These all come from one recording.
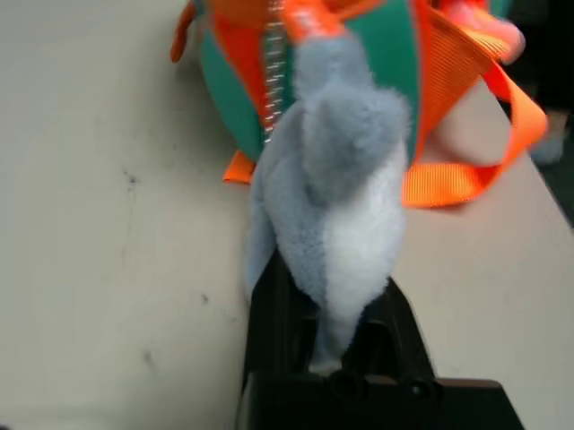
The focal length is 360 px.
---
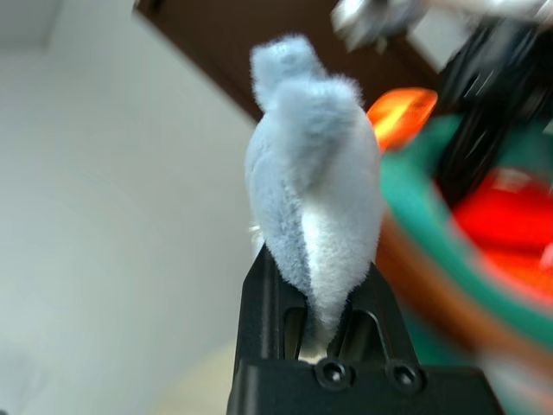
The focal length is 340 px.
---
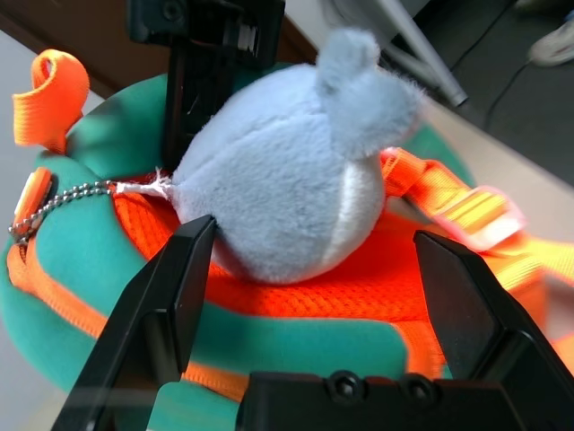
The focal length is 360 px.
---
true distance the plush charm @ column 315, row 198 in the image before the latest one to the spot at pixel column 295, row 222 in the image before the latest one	0.9 centimeters
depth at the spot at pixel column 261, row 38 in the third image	15.8 centimeters
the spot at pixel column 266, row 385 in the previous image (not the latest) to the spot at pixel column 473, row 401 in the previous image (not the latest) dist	3.9 centimeters
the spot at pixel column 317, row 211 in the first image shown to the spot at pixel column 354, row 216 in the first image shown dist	0.9 centimeters
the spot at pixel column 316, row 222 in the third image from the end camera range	8.9 centimeters
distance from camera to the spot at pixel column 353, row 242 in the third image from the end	8.7 centimeters
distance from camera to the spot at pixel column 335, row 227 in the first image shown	8.8 centimeters
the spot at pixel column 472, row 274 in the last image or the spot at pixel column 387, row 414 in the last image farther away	the spot at pixel column 472, row 274 in the last image
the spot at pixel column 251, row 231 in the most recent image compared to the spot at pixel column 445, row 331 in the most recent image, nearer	the spot at pixel column 445, row 331 in the most recent image
